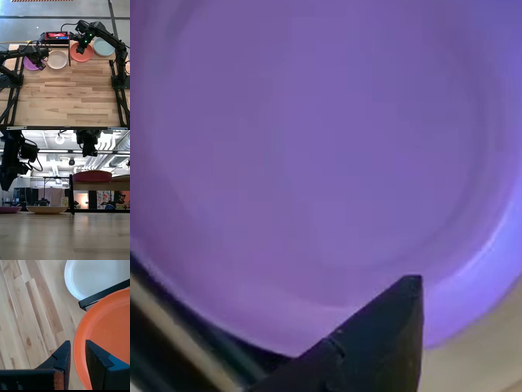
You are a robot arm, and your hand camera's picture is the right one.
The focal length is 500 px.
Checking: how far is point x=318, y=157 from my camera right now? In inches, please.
8.7 inches
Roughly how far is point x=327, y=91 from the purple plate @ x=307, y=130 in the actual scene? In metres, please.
0.019 metres
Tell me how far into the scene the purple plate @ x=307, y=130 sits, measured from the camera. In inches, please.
8.6 inches
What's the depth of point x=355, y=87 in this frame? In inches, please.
8.0 inches
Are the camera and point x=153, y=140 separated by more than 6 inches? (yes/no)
Yes
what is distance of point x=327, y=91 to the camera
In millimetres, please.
209 millimetres
